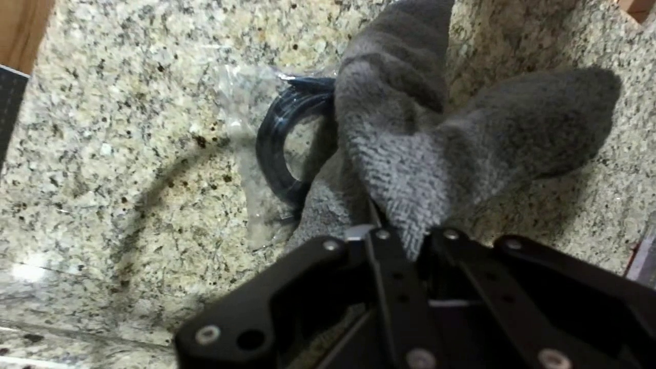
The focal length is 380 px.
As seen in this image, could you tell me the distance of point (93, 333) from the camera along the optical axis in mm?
283

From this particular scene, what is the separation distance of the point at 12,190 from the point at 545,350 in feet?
1.266

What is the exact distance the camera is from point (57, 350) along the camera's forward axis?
25.3 cm

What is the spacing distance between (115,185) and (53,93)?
3.37 inches

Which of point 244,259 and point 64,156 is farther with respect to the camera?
point 244,259

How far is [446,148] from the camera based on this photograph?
0.460ft

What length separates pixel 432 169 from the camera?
13.9 centimetres

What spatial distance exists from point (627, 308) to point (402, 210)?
0.222 feet

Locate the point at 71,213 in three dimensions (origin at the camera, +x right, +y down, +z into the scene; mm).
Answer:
(-225, 24, 326)

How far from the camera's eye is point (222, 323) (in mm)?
87

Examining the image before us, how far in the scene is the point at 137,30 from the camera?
0.300m

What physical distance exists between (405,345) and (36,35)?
127.7cm

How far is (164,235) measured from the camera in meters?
0.355

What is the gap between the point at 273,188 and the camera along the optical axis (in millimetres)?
360

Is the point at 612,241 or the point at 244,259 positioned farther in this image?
the point at 612,241

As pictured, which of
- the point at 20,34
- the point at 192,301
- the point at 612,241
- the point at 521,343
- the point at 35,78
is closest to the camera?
the point at 521,343

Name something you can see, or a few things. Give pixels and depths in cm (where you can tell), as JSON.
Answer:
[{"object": "grey cloth", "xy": [405, 149], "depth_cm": 14.4}, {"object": "clear bag", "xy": [274, 149]}]

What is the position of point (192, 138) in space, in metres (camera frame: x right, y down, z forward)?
(-0.123, -0.042, 0.336)
